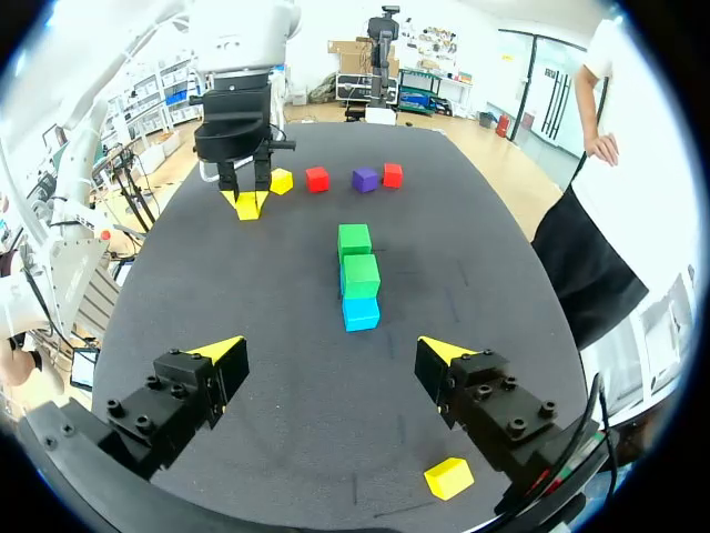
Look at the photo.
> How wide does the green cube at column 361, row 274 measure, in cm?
Approximately 3.1 centimetres.
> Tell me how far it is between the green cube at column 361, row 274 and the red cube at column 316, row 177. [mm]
The distance is about 218 millimetres.
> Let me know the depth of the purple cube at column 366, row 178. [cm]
About 35.6 centimetres.
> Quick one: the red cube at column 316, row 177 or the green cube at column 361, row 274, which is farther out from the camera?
My answer is the red cube.
